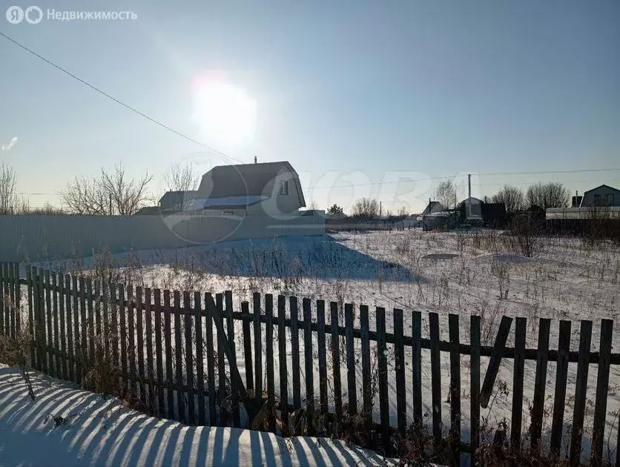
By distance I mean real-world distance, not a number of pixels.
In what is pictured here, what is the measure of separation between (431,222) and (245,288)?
140 ft

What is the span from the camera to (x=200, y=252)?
17078mm

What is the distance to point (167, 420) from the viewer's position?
3.35m

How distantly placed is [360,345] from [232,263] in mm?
8499

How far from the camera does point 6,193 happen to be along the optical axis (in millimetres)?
25719

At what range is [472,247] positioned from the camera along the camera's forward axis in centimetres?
1669

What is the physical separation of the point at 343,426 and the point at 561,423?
1584 mm

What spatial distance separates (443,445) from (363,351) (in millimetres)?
898

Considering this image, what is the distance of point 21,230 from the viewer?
15055mm

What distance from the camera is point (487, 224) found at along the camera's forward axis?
41531mm

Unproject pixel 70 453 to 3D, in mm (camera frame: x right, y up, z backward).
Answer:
(-1696, -1559, -2662)

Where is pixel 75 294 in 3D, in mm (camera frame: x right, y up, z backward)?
(-2829, -737, -4523)

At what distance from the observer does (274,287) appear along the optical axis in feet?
27.3

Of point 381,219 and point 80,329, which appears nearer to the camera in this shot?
point 80,329

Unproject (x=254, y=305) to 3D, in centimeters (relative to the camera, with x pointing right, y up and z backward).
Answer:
(-51, -66, -344)

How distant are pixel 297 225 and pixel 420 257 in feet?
64.6

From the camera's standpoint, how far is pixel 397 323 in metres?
2.90

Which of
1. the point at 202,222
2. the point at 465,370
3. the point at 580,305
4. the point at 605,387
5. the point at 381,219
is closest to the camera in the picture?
the point at 605,387

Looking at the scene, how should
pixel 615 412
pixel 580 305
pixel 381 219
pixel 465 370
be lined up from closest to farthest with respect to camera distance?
pixel 615 412 → pixel 465 370 → pixel 580 305 → pixel 381 219

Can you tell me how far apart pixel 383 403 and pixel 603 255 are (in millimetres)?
14599

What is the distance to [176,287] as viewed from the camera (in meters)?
8.27

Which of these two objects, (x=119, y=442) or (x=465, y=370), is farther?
(x=465, y=370)
